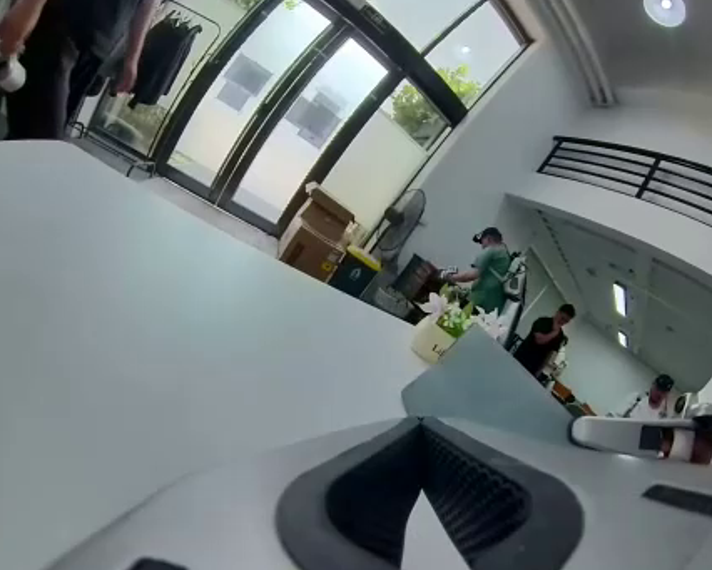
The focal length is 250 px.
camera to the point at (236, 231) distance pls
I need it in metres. Close to 2.462 metres.
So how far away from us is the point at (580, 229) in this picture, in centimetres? I'd say 252.7 centimetres.
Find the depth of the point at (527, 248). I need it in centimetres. Estimated at 347.5 centimetres.
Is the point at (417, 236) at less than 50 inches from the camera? No
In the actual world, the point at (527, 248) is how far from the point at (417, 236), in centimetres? roughly 208.6 centimetres
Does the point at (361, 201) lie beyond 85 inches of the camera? Yes
